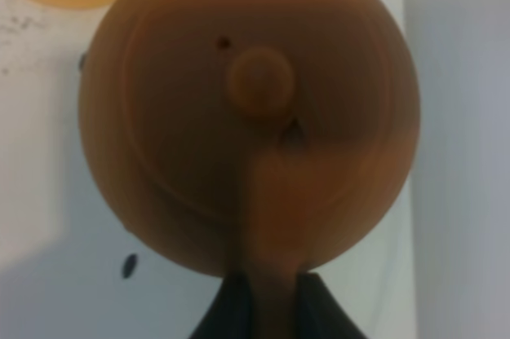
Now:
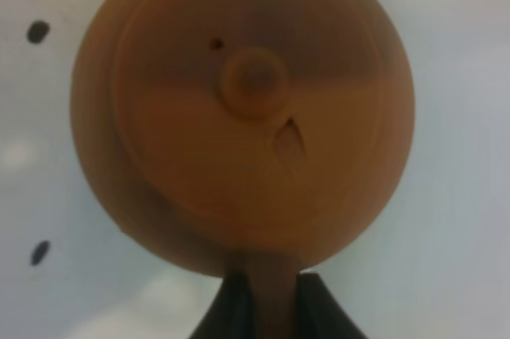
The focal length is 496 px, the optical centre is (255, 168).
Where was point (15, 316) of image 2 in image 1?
[115, 324]
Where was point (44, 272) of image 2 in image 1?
[134, 283]
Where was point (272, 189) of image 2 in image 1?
[319, 159]
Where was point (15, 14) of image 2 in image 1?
[65, 45]
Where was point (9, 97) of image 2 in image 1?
[74, 122]
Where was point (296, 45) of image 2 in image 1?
[321, 11]
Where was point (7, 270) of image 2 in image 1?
[100, 282]
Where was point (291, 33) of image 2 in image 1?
[314, 0]
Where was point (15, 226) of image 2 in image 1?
[101, 240]
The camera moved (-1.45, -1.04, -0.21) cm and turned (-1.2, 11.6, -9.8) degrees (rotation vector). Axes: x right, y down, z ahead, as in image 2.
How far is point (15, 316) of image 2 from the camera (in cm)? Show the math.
In image 1: (115, 324)
Lens distortion: small
Corrected for the turn = (115, 324) rotated by (1.2, -11.6, 9.8) degrees = (-27, 289)
Disparity in x = -27 - 15 = -42 px
Pixels from centre = -27 - 255 = -282 px
Depth = (focal length · move right - pixels from centre · move ahead) / disparity = (496 · (-1.45) - (-282) · (-0.21)) / (-42) = (-719.2 - 59.22) / (-42) = -778.42 / (-42) = 18.5 cm
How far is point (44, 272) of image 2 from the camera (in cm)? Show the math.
In image 1: (134, 283)
Lens distortion: small
Corrected for the turn = (134, 283) rotated by (1.2, -11.6, 9.8) degrees = (3, 248)
Disparity in x = 3 - 44 = -41 px
Pixels from centre = 3 - 255 = -252 px
Depth = (focal length · move right - pixels from centre · move ahead) / disparity = (496 · (-1.45) - (-252) · (-0.21)) / (-41) = (-719.2 - 52.92) / (-41) = -772.12 / (-41) = 18.8 cm
